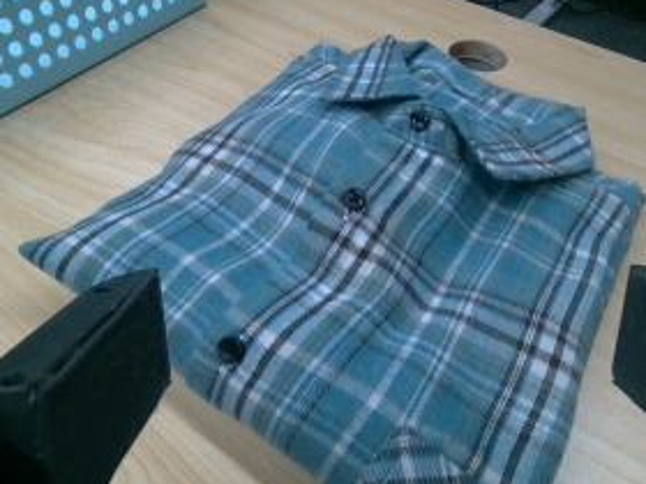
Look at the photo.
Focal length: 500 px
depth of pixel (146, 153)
13.0 inches.

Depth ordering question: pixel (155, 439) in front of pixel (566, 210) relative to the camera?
Yep.

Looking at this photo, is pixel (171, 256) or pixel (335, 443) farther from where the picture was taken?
Pixel (171, 256).

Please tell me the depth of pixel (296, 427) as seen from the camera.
7.4 inches.

